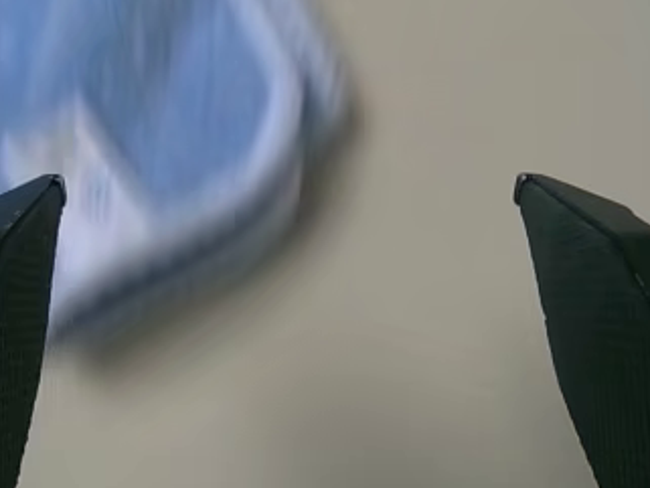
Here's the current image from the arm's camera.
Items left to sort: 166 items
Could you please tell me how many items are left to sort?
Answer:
There are 166 items left to sort.
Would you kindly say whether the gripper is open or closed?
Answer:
It is open.
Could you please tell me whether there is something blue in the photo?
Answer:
Yes, there is.
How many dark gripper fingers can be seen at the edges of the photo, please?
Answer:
There are two dark gripper fingers.
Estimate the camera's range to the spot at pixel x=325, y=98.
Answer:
Its depth is about 25.8 cm.
